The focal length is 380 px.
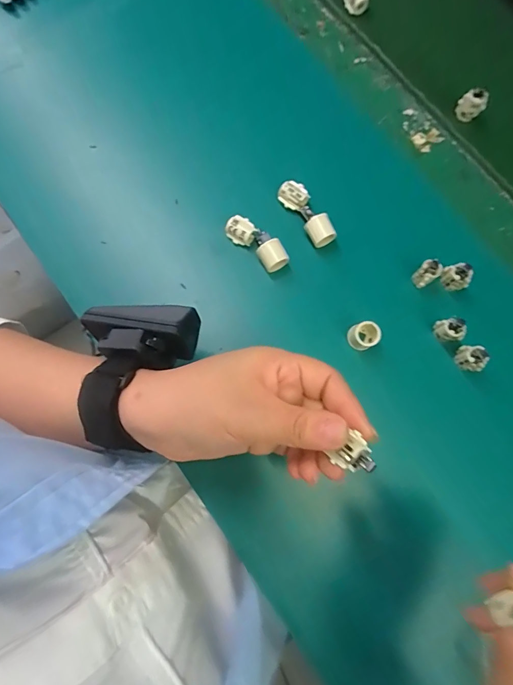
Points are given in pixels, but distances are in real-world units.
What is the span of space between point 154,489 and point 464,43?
23.17 inches

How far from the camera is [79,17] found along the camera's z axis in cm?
39.0

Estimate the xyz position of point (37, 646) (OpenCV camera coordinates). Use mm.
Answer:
(-84, 116, 135)

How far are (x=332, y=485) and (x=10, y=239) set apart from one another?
698 millimetres

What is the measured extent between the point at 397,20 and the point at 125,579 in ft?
1.907

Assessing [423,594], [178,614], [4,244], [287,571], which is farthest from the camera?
[4,244]

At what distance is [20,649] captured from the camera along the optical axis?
13.3 cm

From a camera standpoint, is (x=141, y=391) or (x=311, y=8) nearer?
(x=141, y=391)

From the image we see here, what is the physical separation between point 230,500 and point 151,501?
0.572 feet

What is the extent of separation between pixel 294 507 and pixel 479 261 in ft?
0.947

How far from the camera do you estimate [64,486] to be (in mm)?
170

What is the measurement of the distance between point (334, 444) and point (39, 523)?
137mm

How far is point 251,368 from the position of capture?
8.30 inches

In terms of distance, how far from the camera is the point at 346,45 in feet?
1.233

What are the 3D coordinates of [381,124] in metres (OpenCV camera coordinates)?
(0.109, -0.189, 0.354)

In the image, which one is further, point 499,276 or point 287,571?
point 287,571

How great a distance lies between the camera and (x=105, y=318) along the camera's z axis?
24.1cm

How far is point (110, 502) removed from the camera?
177 mm

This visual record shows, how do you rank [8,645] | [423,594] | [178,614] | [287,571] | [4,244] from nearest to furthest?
[8,645] < [178,614] < [423,594] < [287,571] < [4,244]

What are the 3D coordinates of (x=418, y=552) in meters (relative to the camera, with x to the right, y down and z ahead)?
(0.148, 0.193, 0.341)

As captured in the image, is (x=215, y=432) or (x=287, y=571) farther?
(x=287, y=571)

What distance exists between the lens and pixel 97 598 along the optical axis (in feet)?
0.488

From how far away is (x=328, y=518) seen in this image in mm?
381
